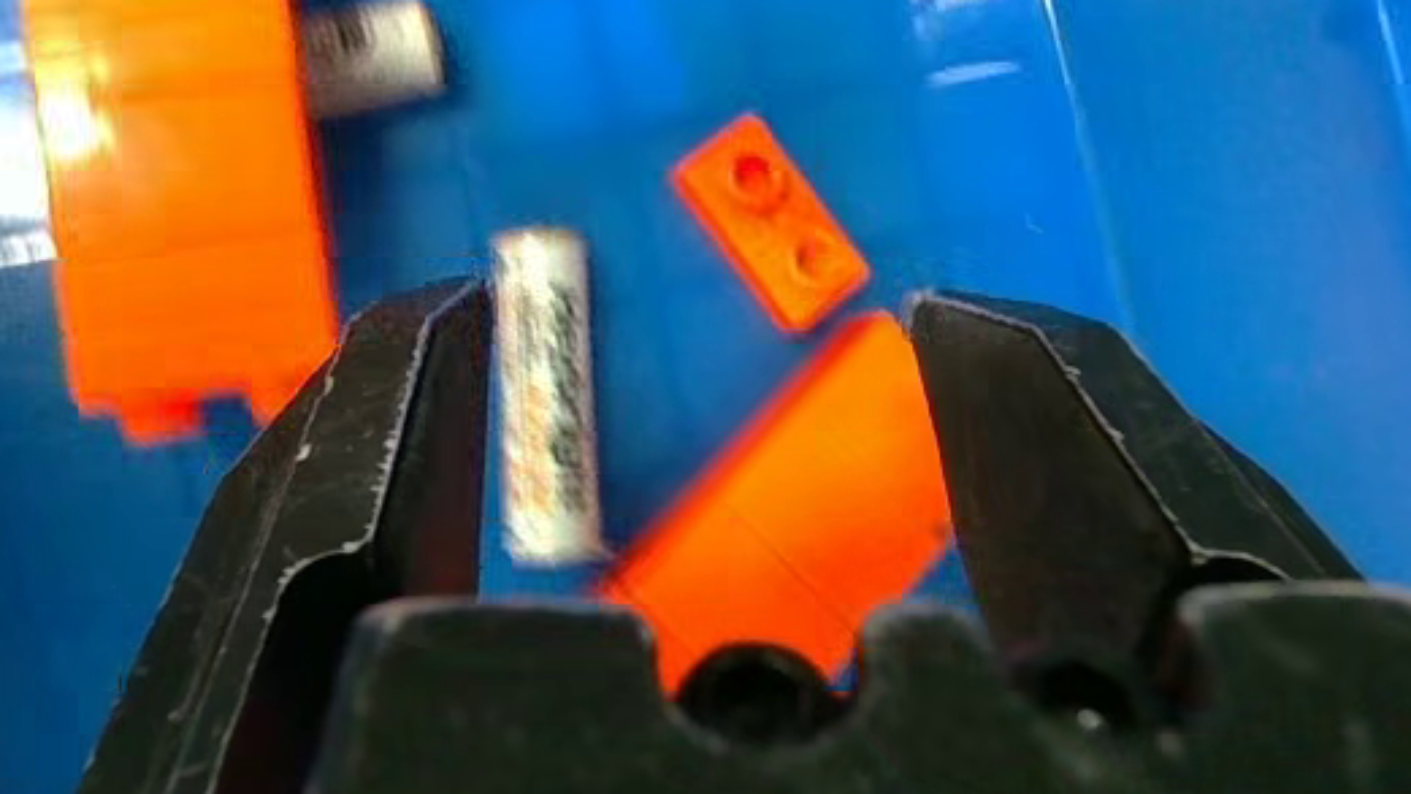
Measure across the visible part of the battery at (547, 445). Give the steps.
Actual size ≈ 4.6 cm
Edge pixels: (537, 228), (554, 566)
Size in pixels = sqrt((554 - 537)^2 + (566 - 228)^2) = 338 px
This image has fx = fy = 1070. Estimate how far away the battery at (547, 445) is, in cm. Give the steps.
Distance = focal length * actual size / size in pixels = 1070 * 4.6 / 338 = 14.6 cm
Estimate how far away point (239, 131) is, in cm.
12.6
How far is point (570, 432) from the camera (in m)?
0.144
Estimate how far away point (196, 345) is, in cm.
12.2
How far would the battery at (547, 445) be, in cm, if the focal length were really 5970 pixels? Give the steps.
Distance = focal length * actual size / size in pixels = 5970 * 4.6 / 338 = 81.2 cm
